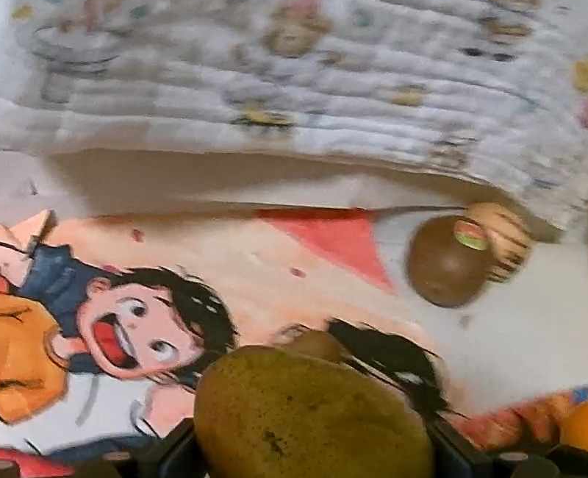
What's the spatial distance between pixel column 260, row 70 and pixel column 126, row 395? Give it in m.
approximately 0.155m
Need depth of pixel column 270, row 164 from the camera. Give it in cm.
approximately 28.8cm
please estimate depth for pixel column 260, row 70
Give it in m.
approximately 0.237m
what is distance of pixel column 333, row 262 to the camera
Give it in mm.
approximately 334mm
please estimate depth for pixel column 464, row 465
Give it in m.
approximately 0.111m
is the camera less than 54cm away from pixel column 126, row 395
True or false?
true
